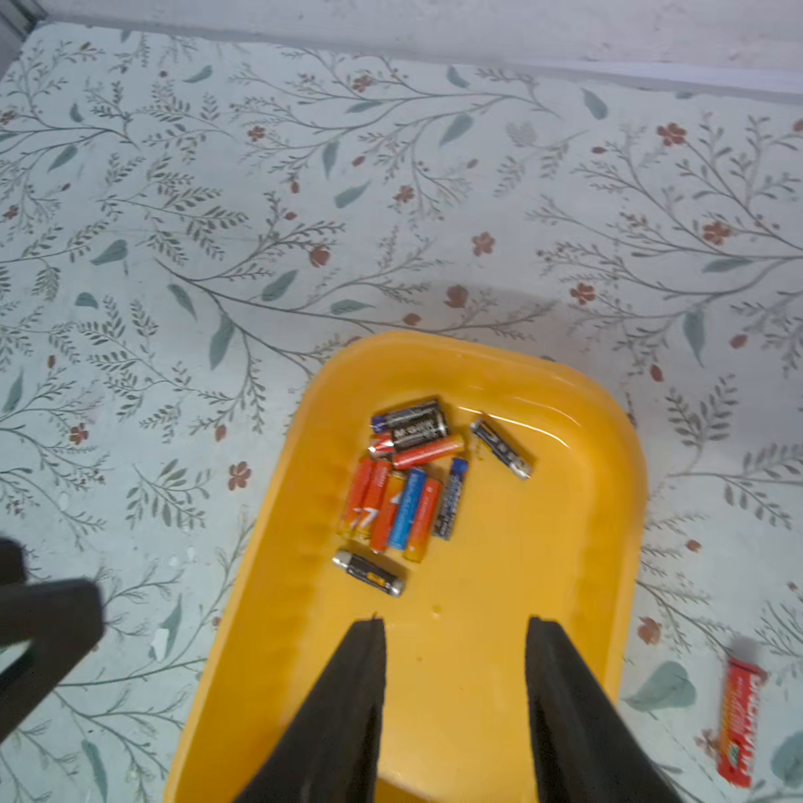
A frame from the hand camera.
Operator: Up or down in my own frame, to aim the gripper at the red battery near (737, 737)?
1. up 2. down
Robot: 2
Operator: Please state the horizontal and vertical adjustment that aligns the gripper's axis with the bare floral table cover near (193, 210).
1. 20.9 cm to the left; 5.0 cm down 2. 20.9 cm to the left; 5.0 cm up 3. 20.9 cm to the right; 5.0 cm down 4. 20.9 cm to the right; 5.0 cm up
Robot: 2
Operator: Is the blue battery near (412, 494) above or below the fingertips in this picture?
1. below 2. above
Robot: 2
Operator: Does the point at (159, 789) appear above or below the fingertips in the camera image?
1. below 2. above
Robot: 1
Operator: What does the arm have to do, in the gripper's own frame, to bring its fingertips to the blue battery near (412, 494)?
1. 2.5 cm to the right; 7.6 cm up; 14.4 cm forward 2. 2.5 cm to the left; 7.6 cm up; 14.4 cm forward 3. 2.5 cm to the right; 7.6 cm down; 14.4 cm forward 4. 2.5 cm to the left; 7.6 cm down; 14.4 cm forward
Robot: 4
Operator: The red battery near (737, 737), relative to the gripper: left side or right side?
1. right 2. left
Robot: 1
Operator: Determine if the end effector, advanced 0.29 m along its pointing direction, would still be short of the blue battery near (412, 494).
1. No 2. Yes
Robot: 1
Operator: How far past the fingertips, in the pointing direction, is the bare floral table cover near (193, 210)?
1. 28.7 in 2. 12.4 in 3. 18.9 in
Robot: 2
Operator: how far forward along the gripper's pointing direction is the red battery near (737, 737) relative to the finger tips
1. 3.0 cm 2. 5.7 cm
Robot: 2
